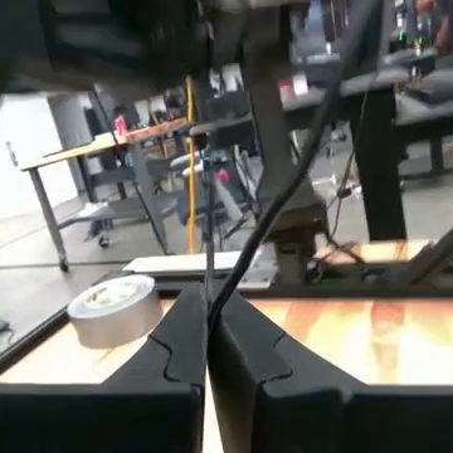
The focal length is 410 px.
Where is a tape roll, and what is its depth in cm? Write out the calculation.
Position in the image: (116, 310)
Opposite edges: (74, 326), (158, 298)
Size in pixels = √((158 - 74)² + (326 - 298)²) = 89 px
Physical size ≈ 13.1 cm
Distance = focal length × physical size / size in pixels = 410 × 13.1 / 89 = 60.3 cm
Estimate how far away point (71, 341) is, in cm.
63.6
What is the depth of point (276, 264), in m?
0.612
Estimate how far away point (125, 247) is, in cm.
378.5
